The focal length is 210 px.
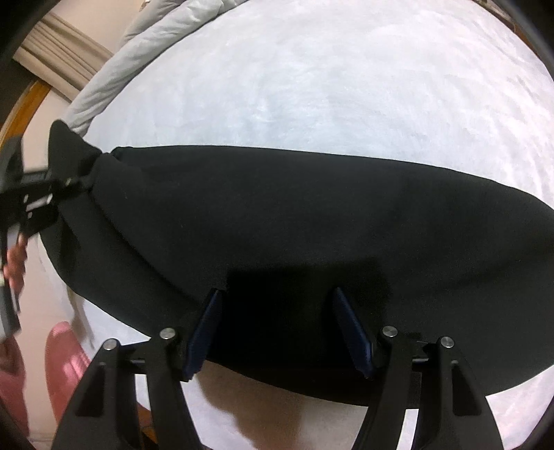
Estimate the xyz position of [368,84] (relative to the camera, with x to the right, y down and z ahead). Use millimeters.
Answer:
(86, -136, 144)

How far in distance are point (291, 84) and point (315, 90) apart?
2.9 centimetres

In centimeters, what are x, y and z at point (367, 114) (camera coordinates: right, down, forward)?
(7.3, -9.4, 13.6)

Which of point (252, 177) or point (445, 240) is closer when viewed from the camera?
point (445, 240)

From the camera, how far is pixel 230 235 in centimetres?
13.9

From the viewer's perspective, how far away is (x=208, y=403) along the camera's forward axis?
117mm

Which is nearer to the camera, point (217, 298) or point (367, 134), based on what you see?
point (217, 298)

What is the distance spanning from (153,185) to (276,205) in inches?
4.83

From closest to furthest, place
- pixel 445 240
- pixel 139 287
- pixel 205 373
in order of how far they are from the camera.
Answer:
1. pixel 445 240
2. pixel 205 373
3. pixel 139 287

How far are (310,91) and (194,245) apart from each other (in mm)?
166

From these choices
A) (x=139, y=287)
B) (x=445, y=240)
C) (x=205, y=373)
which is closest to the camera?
(x=445, y=240)

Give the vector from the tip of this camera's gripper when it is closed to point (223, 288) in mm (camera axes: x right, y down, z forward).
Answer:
(-34, -1, 3)

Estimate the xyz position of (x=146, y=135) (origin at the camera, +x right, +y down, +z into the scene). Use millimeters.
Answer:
(-176, -134, 229)

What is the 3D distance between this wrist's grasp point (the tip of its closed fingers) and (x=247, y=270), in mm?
23

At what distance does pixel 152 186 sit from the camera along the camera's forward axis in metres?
0.171

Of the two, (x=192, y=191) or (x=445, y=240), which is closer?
(x=445, y=240)

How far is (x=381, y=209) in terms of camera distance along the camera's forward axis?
116mm

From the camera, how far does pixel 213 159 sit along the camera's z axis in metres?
0.162

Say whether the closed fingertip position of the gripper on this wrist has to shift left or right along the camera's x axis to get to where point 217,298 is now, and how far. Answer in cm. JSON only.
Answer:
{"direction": "left", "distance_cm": 3.2}

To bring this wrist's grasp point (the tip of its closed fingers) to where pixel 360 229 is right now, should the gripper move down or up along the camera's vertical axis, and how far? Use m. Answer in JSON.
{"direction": "up", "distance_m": 0.039}

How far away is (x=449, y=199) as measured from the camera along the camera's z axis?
0.345 ft

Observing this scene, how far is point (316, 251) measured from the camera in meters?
0.122

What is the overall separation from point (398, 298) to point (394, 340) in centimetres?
4.4

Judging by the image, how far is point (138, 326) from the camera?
0.471ft

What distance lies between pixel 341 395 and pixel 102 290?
0.228 metres

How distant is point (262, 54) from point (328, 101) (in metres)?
0.150

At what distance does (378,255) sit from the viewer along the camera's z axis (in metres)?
0.112
